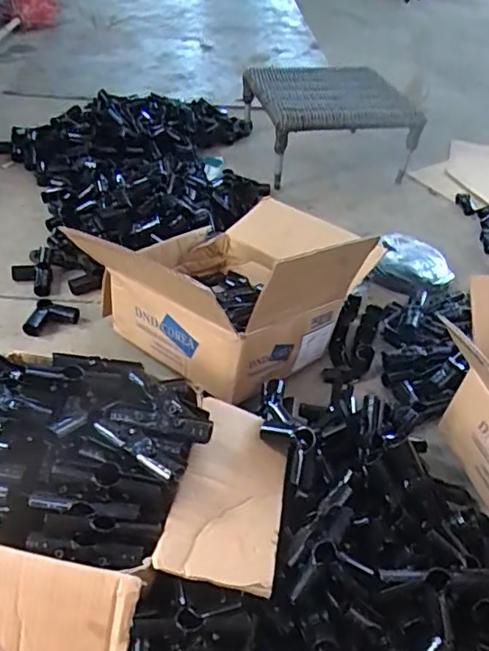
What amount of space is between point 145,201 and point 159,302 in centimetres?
38.6

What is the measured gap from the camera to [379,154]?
1.677 meters

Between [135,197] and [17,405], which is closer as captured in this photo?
[17,405]

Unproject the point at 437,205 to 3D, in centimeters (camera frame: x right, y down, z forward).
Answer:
(54.4, -33.6, 165.5)

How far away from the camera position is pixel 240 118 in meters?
1.889

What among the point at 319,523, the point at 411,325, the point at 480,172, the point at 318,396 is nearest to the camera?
the point at 319,523

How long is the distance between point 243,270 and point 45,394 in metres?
0.574

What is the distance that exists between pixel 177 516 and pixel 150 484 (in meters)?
0.055

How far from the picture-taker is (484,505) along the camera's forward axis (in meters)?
0.877

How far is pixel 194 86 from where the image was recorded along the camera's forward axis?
7.643ft

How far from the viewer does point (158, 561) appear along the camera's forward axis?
62.9 centimetres

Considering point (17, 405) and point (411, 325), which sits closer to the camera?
point (17, 405)

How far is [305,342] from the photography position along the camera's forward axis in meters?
1.025

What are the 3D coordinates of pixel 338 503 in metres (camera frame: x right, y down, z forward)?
(0.122, 0.230, 0.732)

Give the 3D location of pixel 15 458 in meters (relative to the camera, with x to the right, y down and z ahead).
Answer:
(-0.279, 0.163, 0.683)

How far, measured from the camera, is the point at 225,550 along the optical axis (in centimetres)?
66.0

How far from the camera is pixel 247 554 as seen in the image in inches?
26.21

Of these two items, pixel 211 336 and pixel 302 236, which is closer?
pixel 211 336

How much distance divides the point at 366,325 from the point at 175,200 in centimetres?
49.5

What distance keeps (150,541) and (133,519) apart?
0.032 m

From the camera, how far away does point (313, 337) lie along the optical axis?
3.430 ft

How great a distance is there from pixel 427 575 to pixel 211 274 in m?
0.746

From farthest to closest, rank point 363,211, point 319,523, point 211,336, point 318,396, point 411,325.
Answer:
1. point 363,211
2. point 411,325
3. point 318,396
4. point 211,336
5. point 319,523
